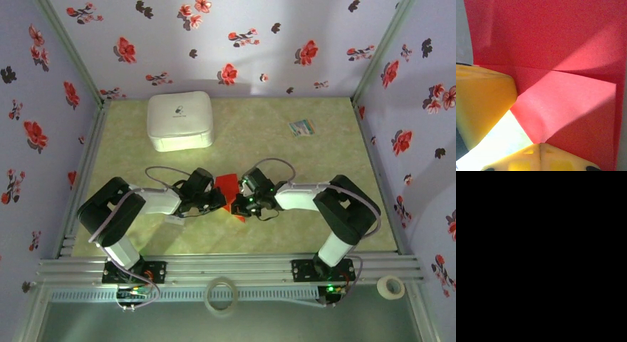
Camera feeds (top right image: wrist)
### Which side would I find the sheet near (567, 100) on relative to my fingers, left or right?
Right

